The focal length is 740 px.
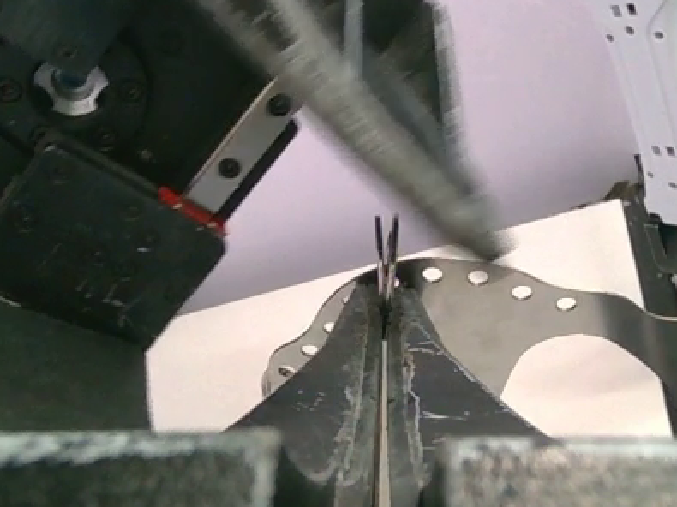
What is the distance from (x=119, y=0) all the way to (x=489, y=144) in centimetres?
76.7

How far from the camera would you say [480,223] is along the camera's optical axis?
0.100 metres

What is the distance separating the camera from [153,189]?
7.12 inches

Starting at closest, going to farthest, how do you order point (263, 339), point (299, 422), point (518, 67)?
1. point (299, 422)
2. point (518, 67)
3. point (263, 339)

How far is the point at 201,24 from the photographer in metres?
0.171

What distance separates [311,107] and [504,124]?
0.789 metres

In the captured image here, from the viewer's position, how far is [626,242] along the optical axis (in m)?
0.755

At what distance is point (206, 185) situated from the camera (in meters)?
0.183

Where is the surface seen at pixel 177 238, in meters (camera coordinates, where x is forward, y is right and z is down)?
(0.180, -0.038, -0.004)

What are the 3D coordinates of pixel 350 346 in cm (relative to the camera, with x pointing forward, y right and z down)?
(11.1, 0.2, 1.4)

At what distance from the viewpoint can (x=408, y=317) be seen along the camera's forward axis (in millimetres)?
125

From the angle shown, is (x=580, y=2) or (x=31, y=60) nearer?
(x=31, y=60)

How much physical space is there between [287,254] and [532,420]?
1.623 ft

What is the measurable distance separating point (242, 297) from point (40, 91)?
932 millimetres

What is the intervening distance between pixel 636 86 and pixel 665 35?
0.144 ft

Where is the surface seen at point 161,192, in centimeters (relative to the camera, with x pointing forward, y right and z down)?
(18.0, -4.2, -1.5)

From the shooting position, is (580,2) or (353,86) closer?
(353,86)

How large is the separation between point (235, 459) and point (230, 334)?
0.940 metres

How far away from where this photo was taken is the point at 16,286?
179 millimetres

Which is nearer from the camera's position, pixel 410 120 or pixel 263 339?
pixel 410 120

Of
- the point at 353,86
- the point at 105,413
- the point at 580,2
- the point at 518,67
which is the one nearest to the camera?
the point at 353,86

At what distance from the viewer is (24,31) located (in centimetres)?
14.9

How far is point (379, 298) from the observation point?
0.138 meters
